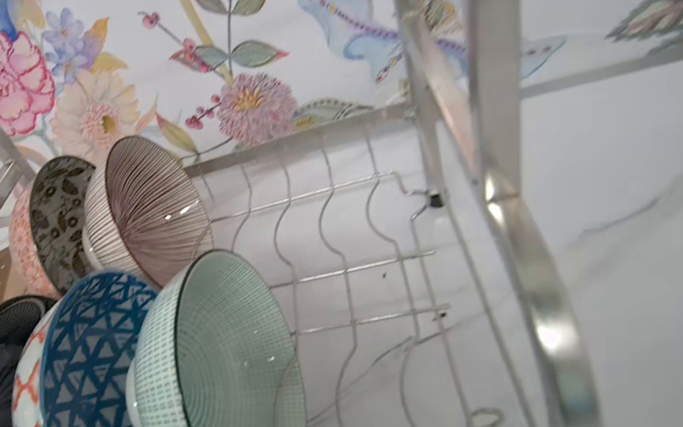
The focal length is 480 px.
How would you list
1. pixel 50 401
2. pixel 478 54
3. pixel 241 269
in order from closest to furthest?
pixel 478 54, pixel 50 401, pixel 241 269

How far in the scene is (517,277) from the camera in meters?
0.175

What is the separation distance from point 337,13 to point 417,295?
0.268 m

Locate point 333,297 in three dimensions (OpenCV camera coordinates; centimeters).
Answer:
(-0.9, 5.8, 37.1)

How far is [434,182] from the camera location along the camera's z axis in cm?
39.6

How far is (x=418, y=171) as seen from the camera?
0.445 meters

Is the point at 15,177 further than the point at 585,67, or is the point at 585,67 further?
the point at 585,67

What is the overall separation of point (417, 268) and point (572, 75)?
0.258 m

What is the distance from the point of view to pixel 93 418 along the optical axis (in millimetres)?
198

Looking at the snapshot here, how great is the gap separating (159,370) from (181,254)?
0.617ft

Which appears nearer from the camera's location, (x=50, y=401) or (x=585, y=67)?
(x=50, y=401)

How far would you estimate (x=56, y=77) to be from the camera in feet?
1.600

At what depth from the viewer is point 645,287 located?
0.334m

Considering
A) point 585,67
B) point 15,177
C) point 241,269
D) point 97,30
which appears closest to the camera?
point 241,269

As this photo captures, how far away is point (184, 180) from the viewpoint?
0.368 meters

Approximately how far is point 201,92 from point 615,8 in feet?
1.270

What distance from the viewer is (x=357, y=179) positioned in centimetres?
45.9

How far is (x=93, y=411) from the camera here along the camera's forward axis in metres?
0.199

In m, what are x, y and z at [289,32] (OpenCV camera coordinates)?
(-0.055, -0.171, 0.481)

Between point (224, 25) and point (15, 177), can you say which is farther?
point (224, 25)

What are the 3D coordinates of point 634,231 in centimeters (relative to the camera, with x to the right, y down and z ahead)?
(17.6, 0.9, 36.1)

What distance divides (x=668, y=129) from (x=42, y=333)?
43.5cm

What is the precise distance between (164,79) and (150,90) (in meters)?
0.023
